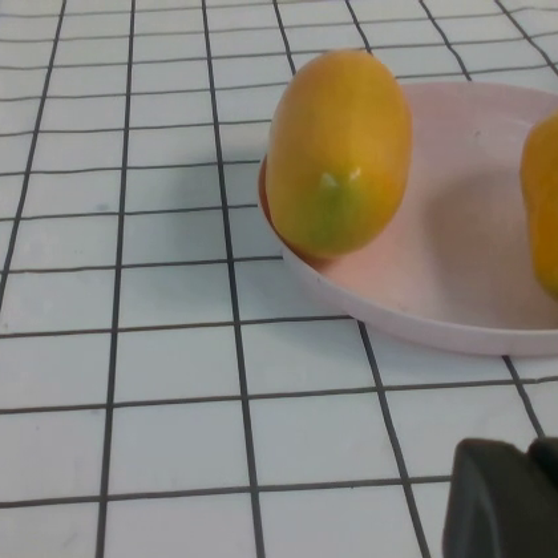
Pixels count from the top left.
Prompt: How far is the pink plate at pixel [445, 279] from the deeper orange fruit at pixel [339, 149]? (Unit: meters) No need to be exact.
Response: 0.07 m.

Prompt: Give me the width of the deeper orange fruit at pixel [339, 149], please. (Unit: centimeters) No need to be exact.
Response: 5 cm.

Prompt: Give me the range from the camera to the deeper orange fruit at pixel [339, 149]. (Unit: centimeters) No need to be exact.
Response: 29 cm.

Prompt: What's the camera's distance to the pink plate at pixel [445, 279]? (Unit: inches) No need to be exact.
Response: 13 in.

